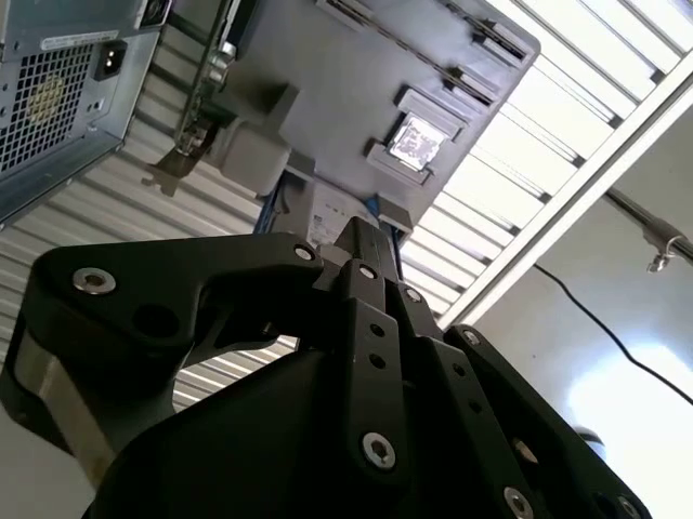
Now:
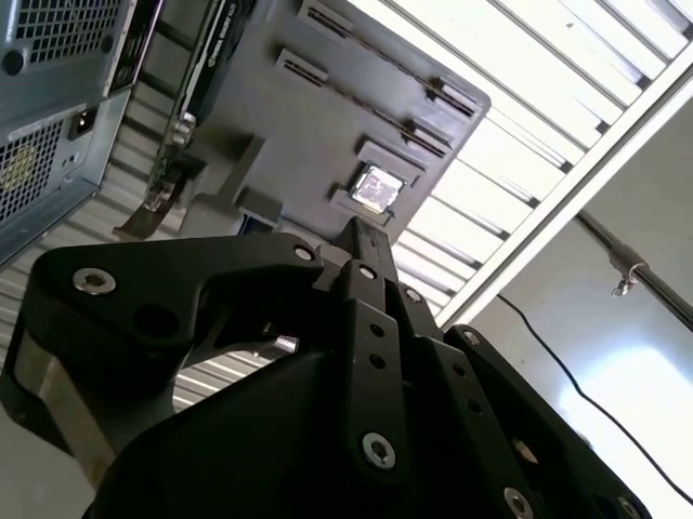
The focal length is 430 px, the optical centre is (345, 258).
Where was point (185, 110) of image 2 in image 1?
[225, 40]
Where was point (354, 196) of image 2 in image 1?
[392, 151]
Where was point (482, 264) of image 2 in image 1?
[520, 229]
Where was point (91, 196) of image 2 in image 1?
[114, 150]
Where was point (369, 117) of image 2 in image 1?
[413, 62]
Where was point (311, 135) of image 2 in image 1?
[349, 84]
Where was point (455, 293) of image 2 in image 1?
[490, 262]
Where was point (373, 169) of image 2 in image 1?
[413, 120]
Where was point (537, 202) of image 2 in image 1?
[582, 161]
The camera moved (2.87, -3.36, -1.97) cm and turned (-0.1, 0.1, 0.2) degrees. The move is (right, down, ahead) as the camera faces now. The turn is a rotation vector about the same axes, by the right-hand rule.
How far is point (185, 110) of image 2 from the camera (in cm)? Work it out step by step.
In image 1: (225, 40)
Lens distortion: small
Without the rotation = (225, 40) rotated by (0.1, -0.1, -0.2) degrees = (223, 39)
Shift in y = 39 - 110 = -71 px
Pixels from centre = 39 - 258 = -219 px
Depth = (focal length * move down - pixels from centre * move ahead) / shift = (430 * (-3.36) - (-219) * (-1.97)) / (-71) = (-1444.8 - 431.43) / (-71) = -1876.23 / (-71) = 26.4 cm
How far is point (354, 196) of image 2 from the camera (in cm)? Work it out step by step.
In image 1: (392, 151)
Lens distortion: small
Without the rotation = (392, 151) rotated by (0.1, -0.1, -0.2) degrees = (391, 150)
Shift in y = 150 - 196 = -46 px
Pixels from centre = 150 - 258 = -108 px
Depth = (focal length * move down - pixels from centre * move ahead) / shift = (430 * (-3.36) - (-108) * (-1.97)) / (-46) = (-1444.8 - 212.76) / (-46) = -1657.56 / (-46) = 36.0 cm
